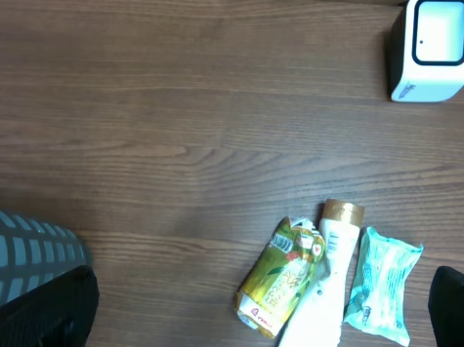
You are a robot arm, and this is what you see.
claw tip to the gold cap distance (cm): 30
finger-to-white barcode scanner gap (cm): 43
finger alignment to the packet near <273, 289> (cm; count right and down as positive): +2, +20
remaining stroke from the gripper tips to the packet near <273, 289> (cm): 19
